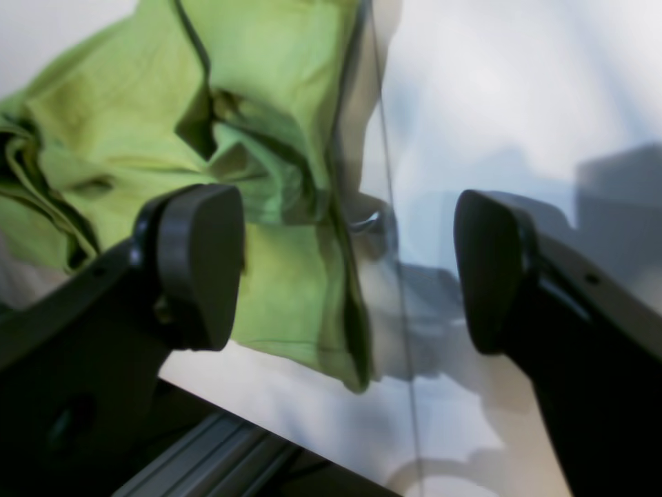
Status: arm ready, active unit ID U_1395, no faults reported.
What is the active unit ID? The active unit ID is U_1395.
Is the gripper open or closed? It's open
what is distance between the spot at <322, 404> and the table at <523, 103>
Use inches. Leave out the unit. 7.1
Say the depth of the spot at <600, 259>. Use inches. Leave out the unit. 4.3
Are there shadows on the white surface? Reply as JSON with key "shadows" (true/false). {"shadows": true}
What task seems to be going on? Handling or folding a cloth
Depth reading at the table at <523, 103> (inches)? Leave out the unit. 4.2
